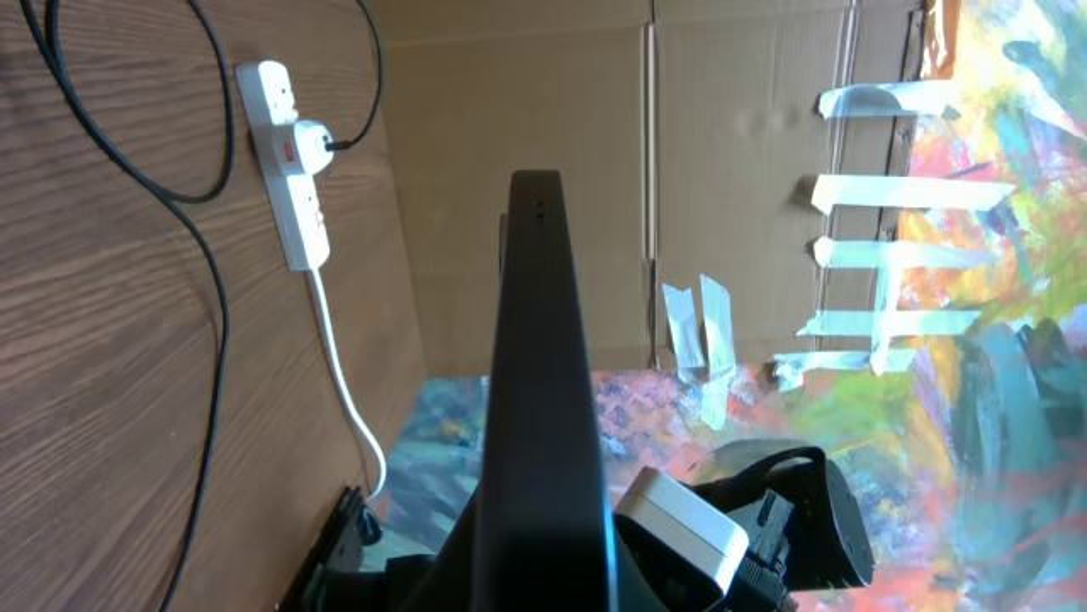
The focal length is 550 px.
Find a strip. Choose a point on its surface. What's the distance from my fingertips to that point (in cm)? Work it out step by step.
Where the fingertips would meet: at (539, 502), depth: about 9.5 cm
Strip: at (907, 192), depth: about 92.3 cm
Forward = object depth - fingertip depth = 92.3 - 9.5 = 82.8 cm
Right of the fingertips: about 61.2 cm
Down from the fingertips: about -22.6 cm
Straight-line distance = sqrt(forward^2 + right^2 + down^2) = sqrt(82.8^2 + 61.2^2 + (-22.6)^2) = 105.4 cm
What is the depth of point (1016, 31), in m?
0.835
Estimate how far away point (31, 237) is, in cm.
31.0
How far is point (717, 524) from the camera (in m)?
0.192
